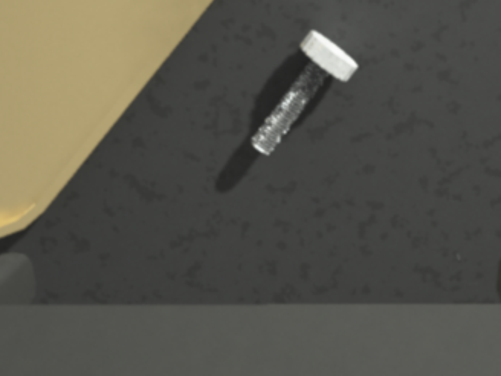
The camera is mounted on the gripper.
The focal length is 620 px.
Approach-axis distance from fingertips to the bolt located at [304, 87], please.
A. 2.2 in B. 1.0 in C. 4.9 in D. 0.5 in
C
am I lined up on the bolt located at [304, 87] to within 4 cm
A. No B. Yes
B
